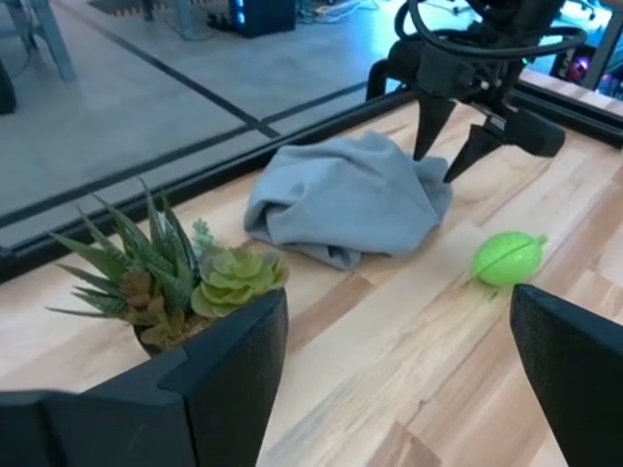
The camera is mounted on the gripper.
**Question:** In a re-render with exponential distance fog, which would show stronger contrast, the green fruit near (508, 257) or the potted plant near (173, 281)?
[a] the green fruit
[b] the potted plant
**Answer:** [b]

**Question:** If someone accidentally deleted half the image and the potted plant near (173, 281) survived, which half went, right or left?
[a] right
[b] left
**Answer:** [a]

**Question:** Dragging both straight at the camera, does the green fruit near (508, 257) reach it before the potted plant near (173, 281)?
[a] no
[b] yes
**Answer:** [a]

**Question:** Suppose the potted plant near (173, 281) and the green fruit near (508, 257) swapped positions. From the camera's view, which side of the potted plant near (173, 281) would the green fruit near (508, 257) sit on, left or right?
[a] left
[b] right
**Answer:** [a]

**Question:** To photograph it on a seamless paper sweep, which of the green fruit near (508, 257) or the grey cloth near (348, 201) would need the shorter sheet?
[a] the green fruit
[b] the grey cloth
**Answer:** [a]

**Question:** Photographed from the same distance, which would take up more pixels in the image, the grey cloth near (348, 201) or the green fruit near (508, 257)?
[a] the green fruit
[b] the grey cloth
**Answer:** [b]

